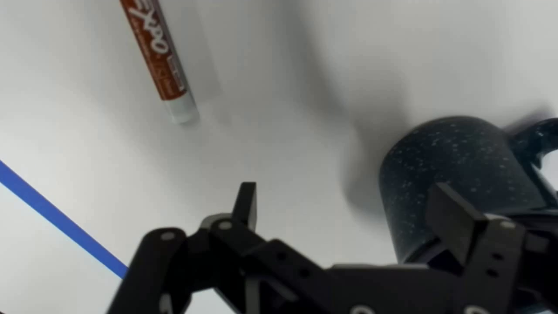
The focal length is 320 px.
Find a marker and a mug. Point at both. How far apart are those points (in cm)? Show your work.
Marker: pixel (159, 57), depth ~ 19.4 cm
Mug: pixel (457, 161), depth ~ 18.4 cm
Offset in the image plane ~ 18.6 cm
Depth offset = 19.4 - 18.4 = 1.0 cm
Straight-line distance = sqrt(offset in the image plane**2 + depth offset**2) = sqrt(18.6**2 + 1.0**2) = 18.6 cm
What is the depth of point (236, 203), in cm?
13.4
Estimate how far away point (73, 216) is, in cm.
30.9
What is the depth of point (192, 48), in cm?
19.5
